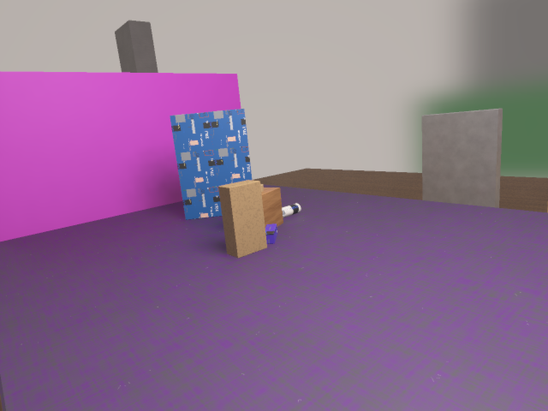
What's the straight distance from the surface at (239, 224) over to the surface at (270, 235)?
65 millimetres
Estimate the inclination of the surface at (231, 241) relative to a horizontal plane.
89 degrees
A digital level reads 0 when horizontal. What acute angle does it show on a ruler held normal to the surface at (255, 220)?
0 degrees
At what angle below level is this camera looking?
12 degrees
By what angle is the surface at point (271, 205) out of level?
90 degrees
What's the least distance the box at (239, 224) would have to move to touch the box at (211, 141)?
206 millimetres
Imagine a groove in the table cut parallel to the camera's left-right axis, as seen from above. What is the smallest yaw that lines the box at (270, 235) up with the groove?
84 degrees
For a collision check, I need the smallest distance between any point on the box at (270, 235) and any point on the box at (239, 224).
7 millimetres
